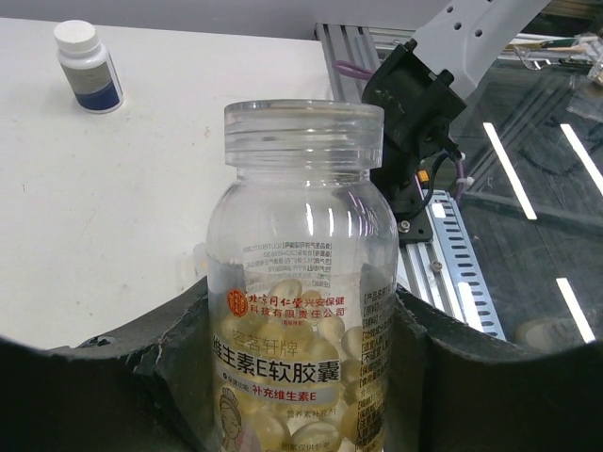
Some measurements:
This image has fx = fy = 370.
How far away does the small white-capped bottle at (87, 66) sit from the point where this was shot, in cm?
Somewhere near 38.3 cm.
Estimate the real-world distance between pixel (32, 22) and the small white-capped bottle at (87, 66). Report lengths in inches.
That's roughly 8.5 in.
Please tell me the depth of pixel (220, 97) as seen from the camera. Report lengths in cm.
The camera is 47.5 cm from pixel (220, 97).
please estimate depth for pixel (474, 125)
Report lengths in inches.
It's about 20.6 in away.
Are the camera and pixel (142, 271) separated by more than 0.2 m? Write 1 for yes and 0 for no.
1
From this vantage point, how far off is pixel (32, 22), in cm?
Close to 50.0 cm.
